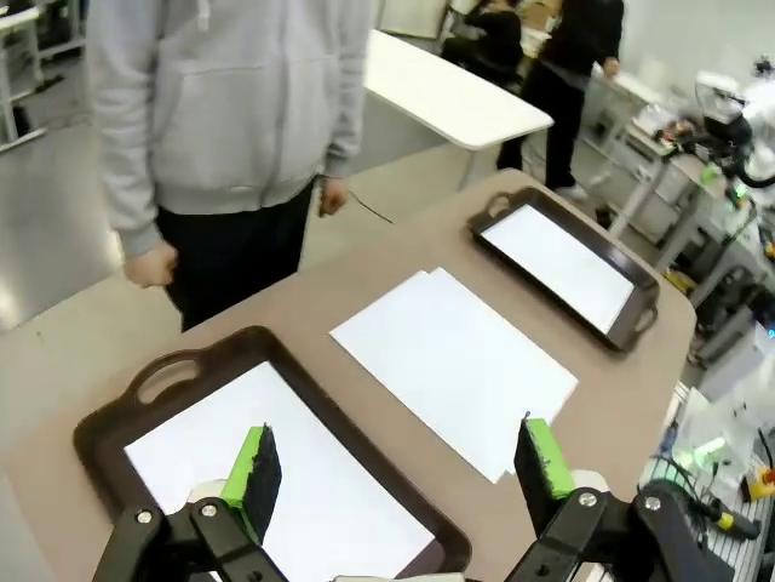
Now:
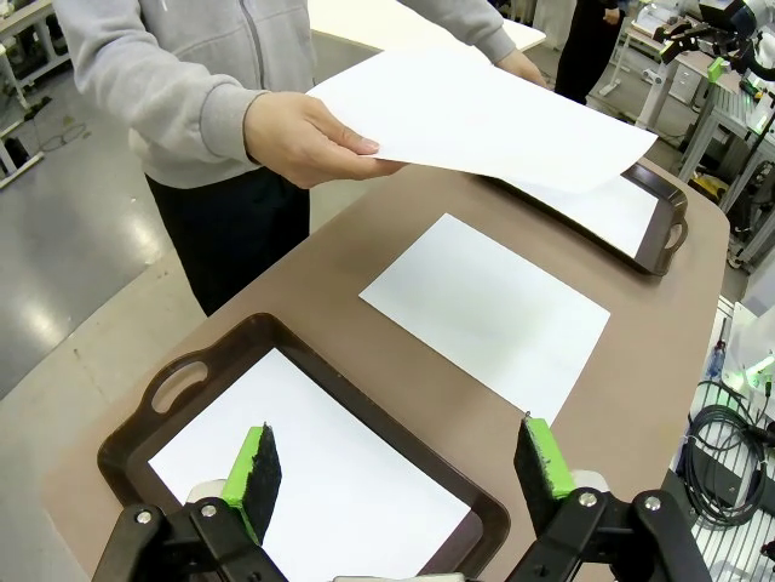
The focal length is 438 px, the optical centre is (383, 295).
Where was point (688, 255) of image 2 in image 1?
[655, 338]
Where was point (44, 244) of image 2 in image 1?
[27, 221]
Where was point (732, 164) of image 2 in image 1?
[702, 265]
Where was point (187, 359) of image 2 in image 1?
[181, 356]
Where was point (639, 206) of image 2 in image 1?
[616, 289]
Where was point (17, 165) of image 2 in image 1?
[19, 134]
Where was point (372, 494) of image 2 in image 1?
[343, 512]
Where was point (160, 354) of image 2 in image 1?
[122, 356]
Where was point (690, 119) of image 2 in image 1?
[671, 219]
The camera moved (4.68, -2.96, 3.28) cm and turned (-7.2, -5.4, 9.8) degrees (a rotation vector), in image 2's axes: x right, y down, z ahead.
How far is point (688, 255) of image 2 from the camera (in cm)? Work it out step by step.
Match in image 1: (655, 338)
Lens distortion: too large to triangulate
Depth by eye: about 65.8 cm
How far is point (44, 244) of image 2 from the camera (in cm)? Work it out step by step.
Match in image 1: (27, 221)
Lens distortion: too large to triangulate
Depth by eye: about 177.8 cm
